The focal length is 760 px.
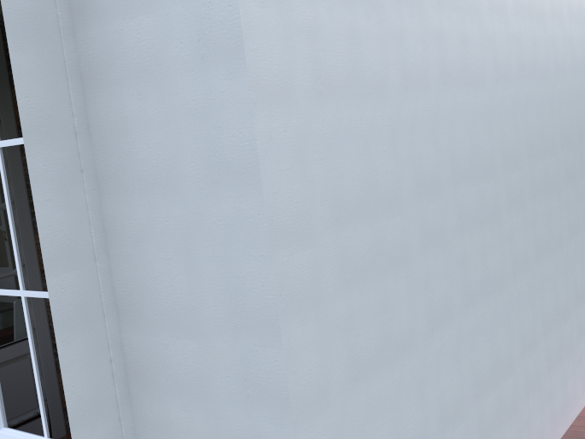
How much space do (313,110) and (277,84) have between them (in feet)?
0.63

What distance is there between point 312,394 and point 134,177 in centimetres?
88

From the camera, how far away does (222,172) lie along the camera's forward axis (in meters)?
2.20

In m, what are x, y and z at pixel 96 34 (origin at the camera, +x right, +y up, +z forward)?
(-0.63, 0.60, 2.41)

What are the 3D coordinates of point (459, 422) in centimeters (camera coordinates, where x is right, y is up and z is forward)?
(68, -83, 315)

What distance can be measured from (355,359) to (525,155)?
187cm

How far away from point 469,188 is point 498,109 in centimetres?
53

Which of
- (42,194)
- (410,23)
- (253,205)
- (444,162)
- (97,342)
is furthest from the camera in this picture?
(444,162)

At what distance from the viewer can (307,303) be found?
2.29 m

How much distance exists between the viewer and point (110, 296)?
256 cm

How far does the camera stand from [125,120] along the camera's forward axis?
7.87 feet

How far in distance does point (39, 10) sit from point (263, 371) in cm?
133

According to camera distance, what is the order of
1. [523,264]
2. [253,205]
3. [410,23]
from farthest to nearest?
[523,264]
[410,23]
[253,205]

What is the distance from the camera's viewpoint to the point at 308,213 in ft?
7.57

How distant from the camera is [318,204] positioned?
2.35 metres

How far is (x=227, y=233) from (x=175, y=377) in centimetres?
57

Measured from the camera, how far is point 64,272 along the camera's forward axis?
7.91 feet

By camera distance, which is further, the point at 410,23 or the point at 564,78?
the point at 564,78

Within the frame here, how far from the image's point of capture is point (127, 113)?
2386mm

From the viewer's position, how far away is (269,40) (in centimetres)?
217

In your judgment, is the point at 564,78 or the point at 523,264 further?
the point at 564,78

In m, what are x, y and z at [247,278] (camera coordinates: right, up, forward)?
(-0.13, -0.17, 2.22)

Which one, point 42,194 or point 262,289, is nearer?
point 262,289
